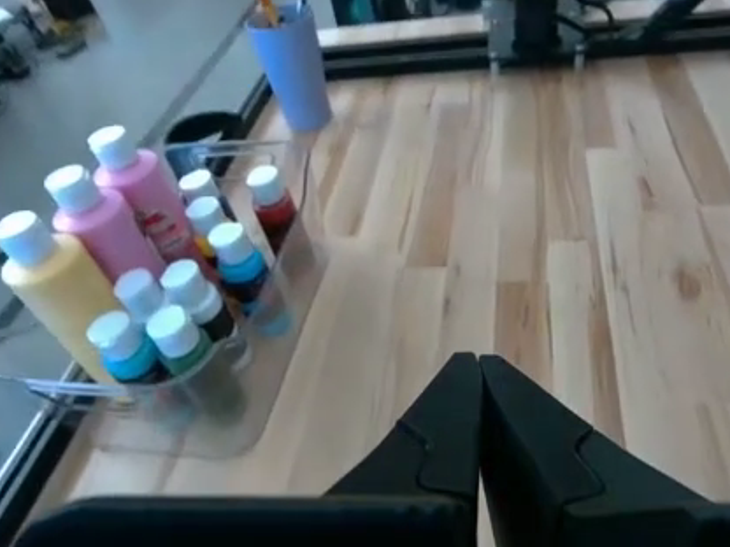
Q: Compute the depth of the point at (332, 179) in camera coordinates. No need to be exact.
A: Around 64 cm.
Q: So how much further back is the point at (341, 35) than the point at (146, 235), then? No need to be exact.
A: by 46 cm
Q: Camera distance of the point at (720, 260)? No need to be exact.
A: The camera is 44 cm from the point at (720, 260).
